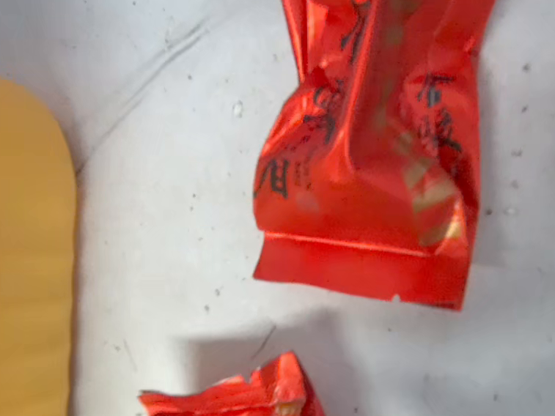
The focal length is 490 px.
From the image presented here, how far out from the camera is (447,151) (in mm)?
117

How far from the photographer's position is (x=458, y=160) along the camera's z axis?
116mm

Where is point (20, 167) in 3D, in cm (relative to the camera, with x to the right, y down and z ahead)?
(-7.8, -1.1, 15.8)

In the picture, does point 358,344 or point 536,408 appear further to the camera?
point 358,344

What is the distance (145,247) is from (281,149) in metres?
0.073

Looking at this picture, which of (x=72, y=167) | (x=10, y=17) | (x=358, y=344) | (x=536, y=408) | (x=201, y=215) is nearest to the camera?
(x=536, y=408)

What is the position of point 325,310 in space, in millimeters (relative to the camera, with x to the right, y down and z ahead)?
(14, 28, 138)

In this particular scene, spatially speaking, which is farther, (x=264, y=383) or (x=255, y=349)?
(x=255, y=349)

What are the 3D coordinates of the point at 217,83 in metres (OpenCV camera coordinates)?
(-0.018, -0.035, 0.162)

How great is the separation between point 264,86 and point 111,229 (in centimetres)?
7.4

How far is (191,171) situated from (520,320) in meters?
0.106

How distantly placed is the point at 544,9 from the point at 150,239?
128 mm

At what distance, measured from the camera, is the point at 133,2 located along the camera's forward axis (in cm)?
18.1

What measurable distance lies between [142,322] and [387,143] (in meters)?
0.107

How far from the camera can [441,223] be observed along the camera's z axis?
11.0 centimetres

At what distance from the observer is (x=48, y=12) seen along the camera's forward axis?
0.664 feet

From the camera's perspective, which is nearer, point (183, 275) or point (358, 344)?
point (358, 344)

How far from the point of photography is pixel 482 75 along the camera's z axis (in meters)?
0.124

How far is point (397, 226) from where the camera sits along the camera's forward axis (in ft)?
0.366

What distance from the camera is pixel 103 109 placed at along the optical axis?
185 millimetres

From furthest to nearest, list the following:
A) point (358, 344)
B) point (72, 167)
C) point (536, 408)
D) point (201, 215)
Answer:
point (72, 167)
point (201, 215)
point (358, 344)
point (536, 408)

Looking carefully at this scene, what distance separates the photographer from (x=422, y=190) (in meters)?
0.108
